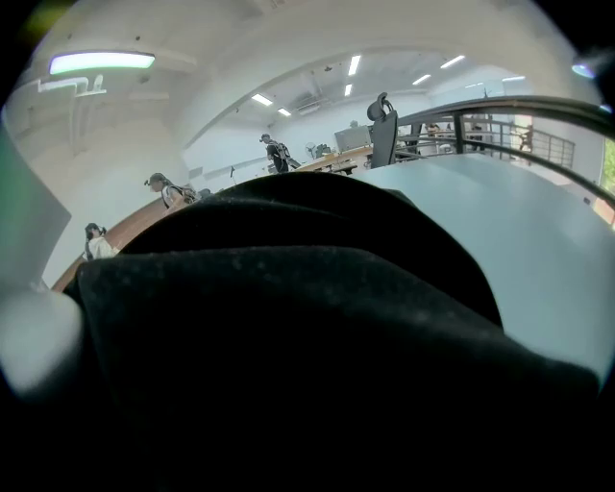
(1) Verify: pixel (239, 178) has smaller depth from the camera than pixel (222, 181). (Y/N)
Solution: N
(2) Could you estimate how far pixel (354, 135) is from the camera (metres)?
Solution: 1.46 m or so.
(3) Say the depth of pixel (225, 127). Report lengths in metres.
Solution: Its depth is about 3.21 m.
(4) From where the camera stands, is pixel (348, 135) or pixel (210, 159) closer?
Solution: Should be pixel (348, 135).
(5) For this image, is pixel (228, 186) less than 1 m away from the camera? (Y/N)
Solution: N
(6) Estimate the distance that separates pixel (222, 181) and pixel (348, 135). Report lengths in metres.
Solution: It's about 3.23 m.
